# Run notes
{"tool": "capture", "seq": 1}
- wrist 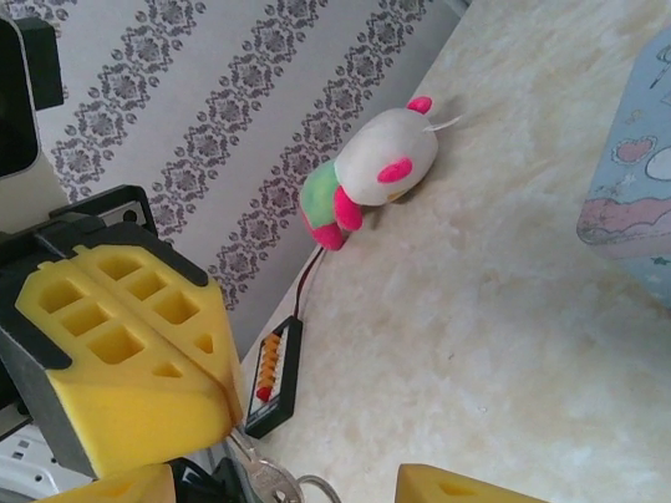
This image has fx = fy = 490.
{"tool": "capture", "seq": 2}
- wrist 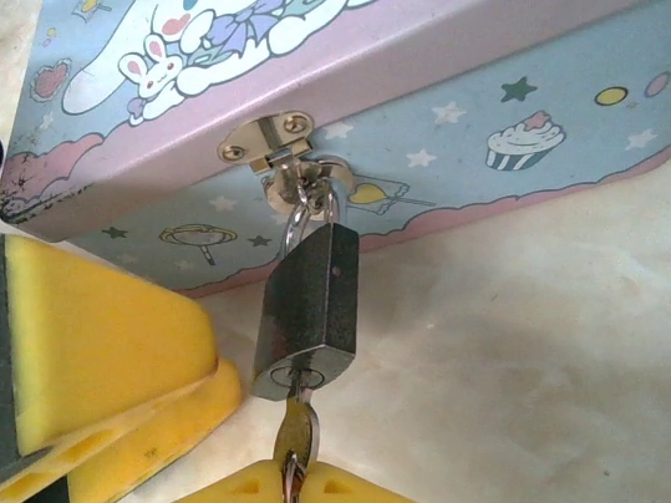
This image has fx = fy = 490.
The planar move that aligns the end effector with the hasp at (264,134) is 0 centimetres left and 6 centimetres up.
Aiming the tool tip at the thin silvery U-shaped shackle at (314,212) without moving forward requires 1 centimetre right and 4 centimetres up.
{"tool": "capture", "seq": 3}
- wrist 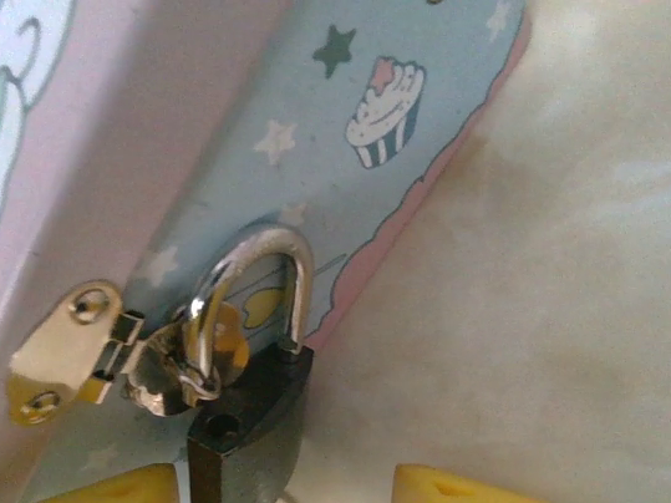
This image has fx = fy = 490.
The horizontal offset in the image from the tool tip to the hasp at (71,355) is 3 centimetres left.
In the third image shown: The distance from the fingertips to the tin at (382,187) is 6 centimetres.
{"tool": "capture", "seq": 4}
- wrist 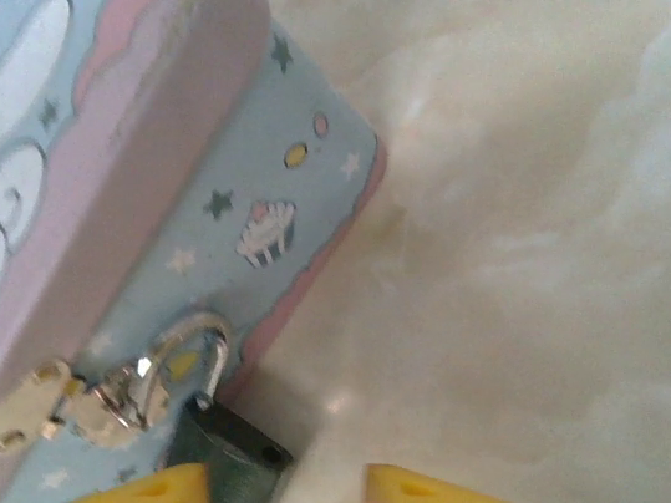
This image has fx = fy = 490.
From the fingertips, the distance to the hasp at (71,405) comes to 5 centimetres.
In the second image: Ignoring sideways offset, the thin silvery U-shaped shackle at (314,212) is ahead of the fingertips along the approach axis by 5 centimetres.
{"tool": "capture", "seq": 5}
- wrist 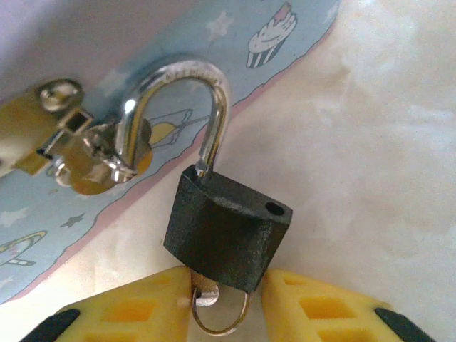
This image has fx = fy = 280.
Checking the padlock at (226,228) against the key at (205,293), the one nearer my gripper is the key.
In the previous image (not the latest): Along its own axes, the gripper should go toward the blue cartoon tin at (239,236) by 1 centimetre left and 4 centimetres up.
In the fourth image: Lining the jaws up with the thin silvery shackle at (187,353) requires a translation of 2 centimetres left and 1 centimetre up.
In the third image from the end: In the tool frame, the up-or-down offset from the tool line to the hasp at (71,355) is 4 centimetres up.
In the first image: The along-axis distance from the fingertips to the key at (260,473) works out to 2 centimetres.
